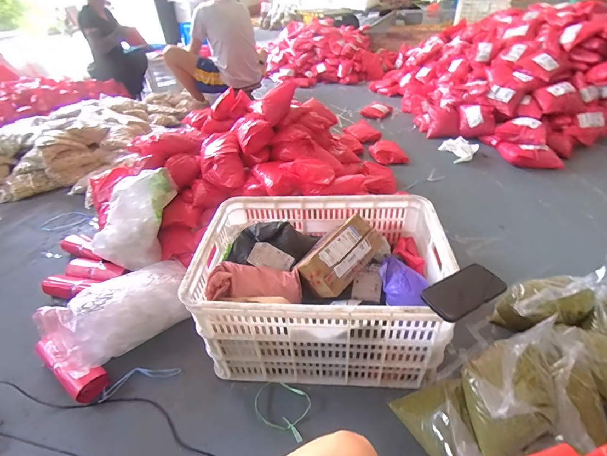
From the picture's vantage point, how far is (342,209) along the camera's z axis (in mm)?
959

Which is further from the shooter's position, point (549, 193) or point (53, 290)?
point (549, 193)

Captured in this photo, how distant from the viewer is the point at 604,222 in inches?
49.64

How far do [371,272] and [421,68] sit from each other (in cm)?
219.3

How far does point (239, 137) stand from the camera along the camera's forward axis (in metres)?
1.229

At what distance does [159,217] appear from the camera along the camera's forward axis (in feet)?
3.603

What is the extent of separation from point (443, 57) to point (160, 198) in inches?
88.62

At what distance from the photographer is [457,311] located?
0.598 meters

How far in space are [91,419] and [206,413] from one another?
287mm

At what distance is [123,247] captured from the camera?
1.065 metres

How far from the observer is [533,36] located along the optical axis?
1926 millimetres

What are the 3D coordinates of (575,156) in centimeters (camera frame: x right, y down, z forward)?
(147.6, -38.8, 174.5)

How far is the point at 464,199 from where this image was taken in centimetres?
144.4

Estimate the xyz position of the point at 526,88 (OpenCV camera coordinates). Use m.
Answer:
(1.254, -0.783, 1.807)

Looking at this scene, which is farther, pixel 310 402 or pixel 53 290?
pixel 53 290

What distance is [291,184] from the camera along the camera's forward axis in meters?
1.151

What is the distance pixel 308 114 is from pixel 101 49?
69.46 inches

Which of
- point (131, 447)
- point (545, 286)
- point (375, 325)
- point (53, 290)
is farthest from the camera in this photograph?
point (53, 290)

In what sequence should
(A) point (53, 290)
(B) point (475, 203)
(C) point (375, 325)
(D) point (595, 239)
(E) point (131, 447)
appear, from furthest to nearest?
(B) point (475, 203) → (D) point (595, 239) → (A) point (53, 290) → (E) point (131, 447) → (C) point (375, 325)

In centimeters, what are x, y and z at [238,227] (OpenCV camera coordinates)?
(-19.6, -0.1, 96.2)

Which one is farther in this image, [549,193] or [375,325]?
[549,193]

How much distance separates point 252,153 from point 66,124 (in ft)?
2.995

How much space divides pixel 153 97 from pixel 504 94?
82.28 inches
